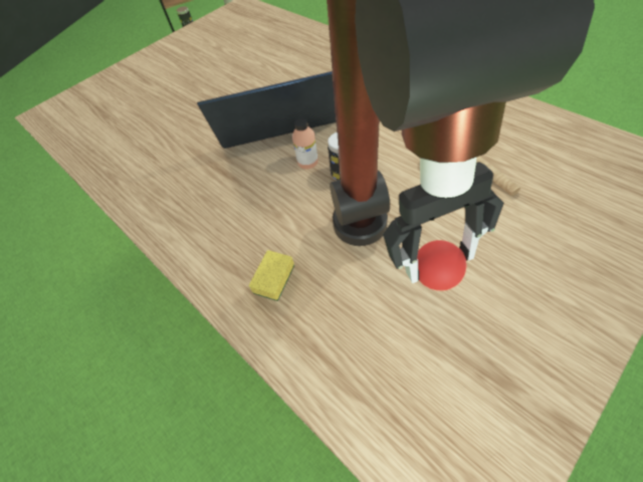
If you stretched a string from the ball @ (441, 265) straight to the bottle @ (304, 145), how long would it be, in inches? 22.5in
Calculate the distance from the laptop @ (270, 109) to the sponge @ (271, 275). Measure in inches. 16.5in
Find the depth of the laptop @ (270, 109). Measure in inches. 35.2in
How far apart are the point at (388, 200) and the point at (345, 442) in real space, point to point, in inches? 16.8in
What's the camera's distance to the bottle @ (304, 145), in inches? 34.3in
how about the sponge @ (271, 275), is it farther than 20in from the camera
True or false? true
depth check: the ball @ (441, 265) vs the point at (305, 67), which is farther the point at (305, 67)
